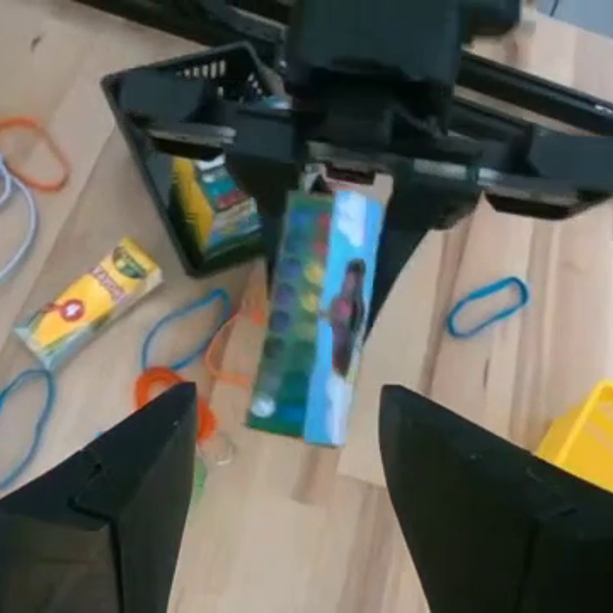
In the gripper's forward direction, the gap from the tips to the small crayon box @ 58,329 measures 22.3 centimeters.
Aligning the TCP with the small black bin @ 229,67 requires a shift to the left.
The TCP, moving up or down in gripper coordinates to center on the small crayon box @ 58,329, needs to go 7.7 centimeters down.
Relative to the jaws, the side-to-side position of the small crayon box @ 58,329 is 12.8 centimeters to the left.
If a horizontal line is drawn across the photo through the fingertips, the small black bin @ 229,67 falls above it.
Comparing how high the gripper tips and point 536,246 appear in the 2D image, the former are lower.
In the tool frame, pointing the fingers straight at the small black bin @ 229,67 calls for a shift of 2.4 centimeters to the left and 8.1 centimeters up.
